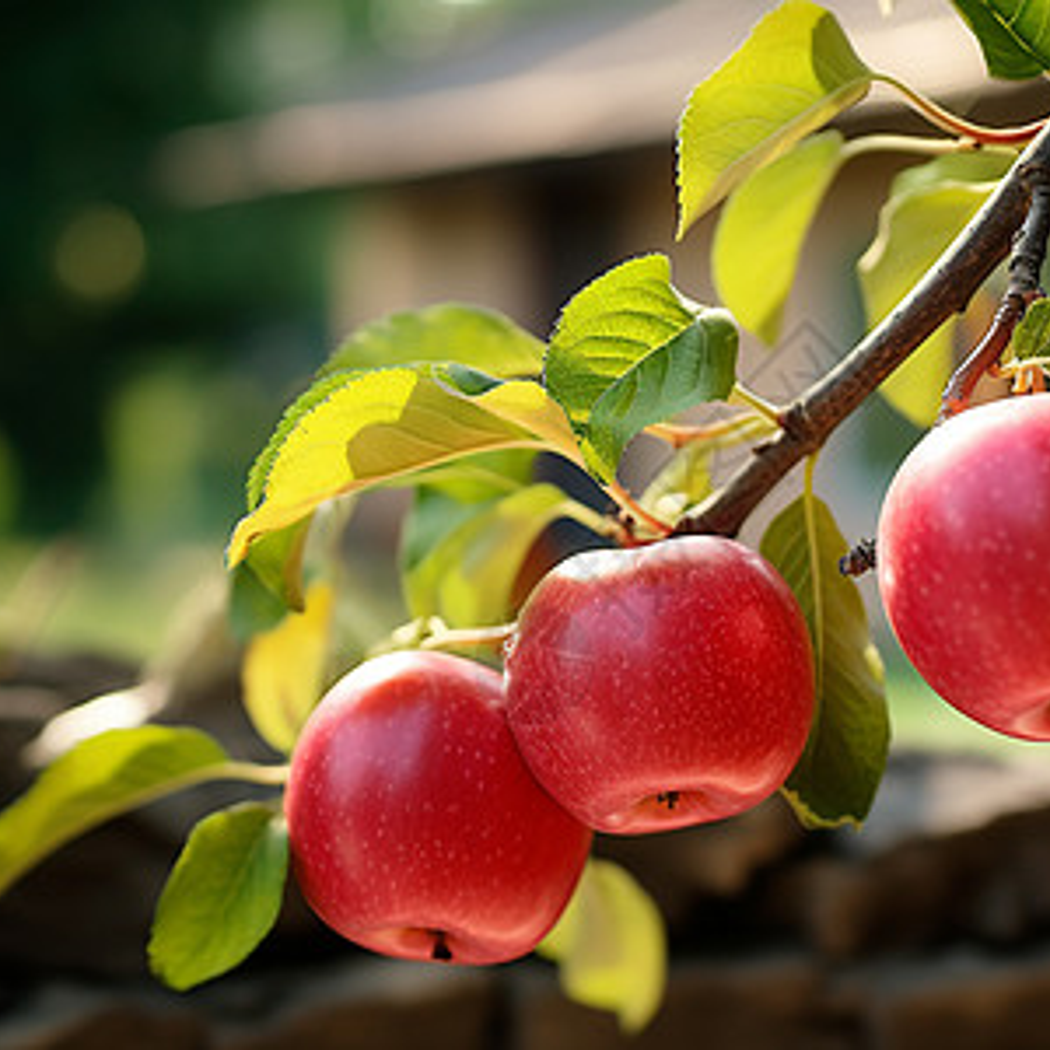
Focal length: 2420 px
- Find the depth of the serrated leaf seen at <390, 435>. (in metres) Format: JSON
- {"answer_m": 0.498}
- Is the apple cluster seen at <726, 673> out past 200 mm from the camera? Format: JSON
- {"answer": true}
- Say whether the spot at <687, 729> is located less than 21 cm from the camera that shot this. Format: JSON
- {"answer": false}
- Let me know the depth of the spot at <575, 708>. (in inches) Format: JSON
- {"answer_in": 19.2}
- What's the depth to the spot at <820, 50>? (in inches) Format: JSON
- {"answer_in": 21.3}
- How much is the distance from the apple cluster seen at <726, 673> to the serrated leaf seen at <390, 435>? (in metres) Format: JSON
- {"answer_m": 0.085}
